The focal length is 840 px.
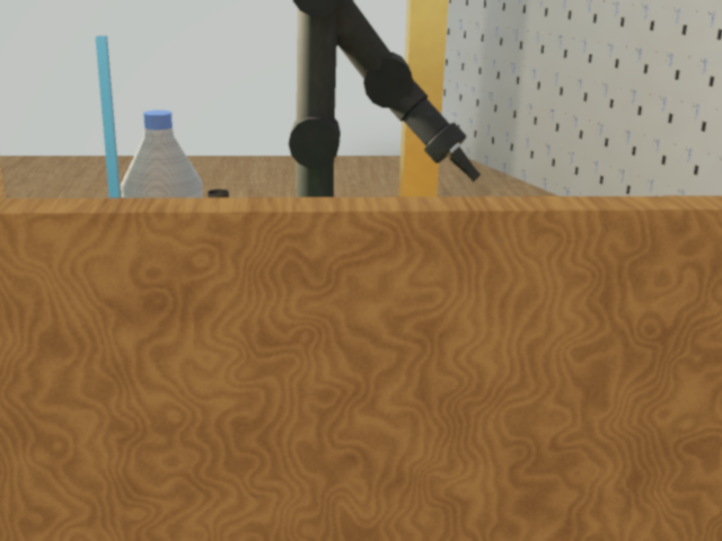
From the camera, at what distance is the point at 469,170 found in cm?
144.4

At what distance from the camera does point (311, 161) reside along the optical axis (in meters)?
1.403

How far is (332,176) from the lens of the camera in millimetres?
1446

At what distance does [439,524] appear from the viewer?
0.393 m

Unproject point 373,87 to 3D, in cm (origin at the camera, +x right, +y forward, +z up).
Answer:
(2.2, 143.3, 31.1)

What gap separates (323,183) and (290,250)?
1.108m

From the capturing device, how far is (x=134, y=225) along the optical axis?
32.7cm

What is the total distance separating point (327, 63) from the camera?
136.4 cm

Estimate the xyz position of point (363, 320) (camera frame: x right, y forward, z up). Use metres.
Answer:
(0.001, 0.351, -0.021)

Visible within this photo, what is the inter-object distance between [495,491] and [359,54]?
111.3cm

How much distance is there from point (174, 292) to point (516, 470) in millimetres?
174

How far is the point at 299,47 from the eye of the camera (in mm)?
1364

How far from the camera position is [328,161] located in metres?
1.403

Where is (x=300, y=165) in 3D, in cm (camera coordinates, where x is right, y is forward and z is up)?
(-10.2, 143.0, 17.9)

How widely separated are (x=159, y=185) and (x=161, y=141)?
1.89 inches

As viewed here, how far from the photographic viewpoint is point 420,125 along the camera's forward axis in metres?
1.445

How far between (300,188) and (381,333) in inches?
43.68

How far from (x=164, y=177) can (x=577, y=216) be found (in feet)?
2.073
